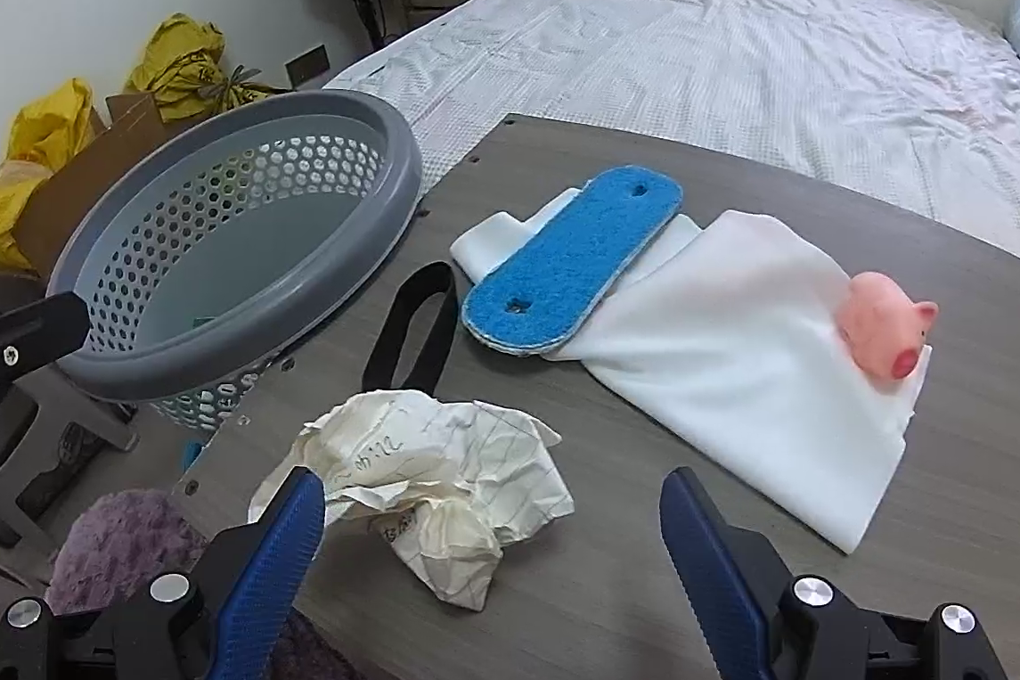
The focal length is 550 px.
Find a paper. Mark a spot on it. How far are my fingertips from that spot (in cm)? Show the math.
Where the fingertips would meet: pixel (496, 500), depth: about 12.9 cm
Paper: pixel (456, 482), depth: about 15.5 cm
Ahead = object depth - fingertip depth = 15.5 - 12.9 = 2.6 cm
Right of the fingertips: about -1.1 cm
Down from the fingertips: about 0.2 cm
Total distance = sqrt(ahead^2 + right^2 + down^2) = sqrt(2.6^2 + (-1.1)^2 + 0.2^2) = 2.8 cm
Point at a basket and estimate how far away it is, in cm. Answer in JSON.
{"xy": [254, 221], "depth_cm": 43.8}
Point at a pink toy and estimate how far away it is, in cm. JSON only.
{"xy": [882, 325], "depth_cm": 17.2}
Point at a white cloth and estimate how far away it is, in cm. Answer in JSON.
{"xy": [714, 333], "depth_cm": 20.7}
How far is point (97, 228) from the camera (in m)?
0.33
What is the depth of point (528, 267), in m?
0.23
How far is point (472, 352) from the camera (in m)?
0.23
